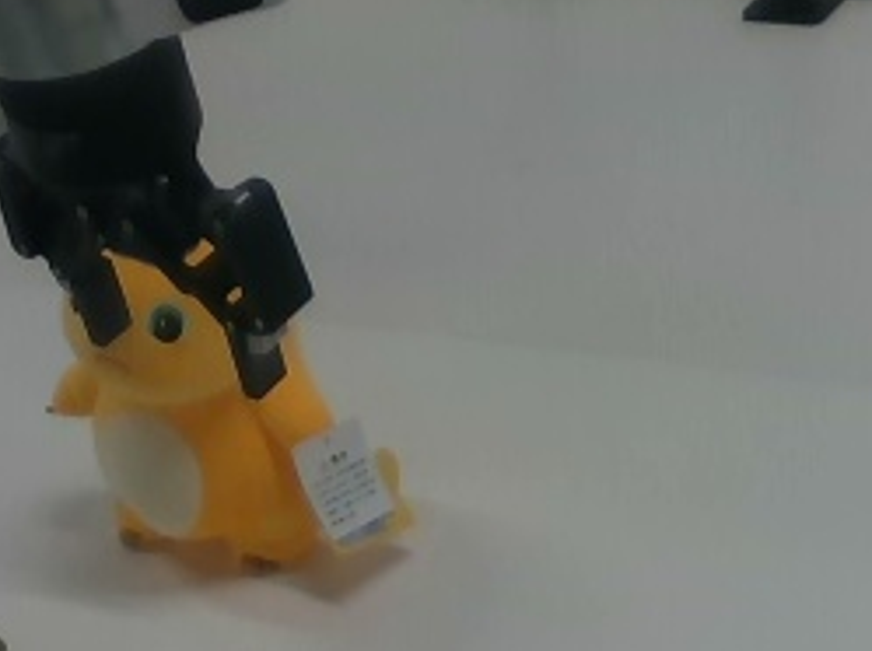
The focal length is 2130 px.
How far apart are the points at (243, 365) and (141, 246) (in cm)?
6.7
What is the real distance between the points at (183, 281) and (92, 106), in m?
0.088
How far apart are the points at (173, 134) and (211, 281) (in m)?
0.065
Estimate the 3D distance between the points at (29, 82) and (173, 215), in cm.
7.7
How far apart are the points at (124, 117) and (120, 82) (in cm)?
1.5
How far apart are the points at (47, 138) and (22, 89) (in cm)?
2.1
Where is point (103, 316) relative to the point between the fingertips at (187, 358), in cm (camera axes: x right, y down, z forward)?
-3.9, -1.9, 1.2
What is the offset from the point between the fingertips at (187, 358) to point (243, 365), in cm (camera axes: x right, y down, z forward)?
3.0, 0.5, -4.4
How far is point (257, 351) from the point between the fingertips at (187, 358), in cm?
6.1
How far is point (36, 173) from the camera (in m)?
0.840
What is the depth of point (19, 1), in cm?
77.2
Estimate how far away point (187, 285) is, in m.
0.866
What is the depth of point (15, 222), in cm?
92.2
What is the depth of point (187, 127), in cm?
84.3
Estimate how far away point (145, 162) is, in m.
0.832
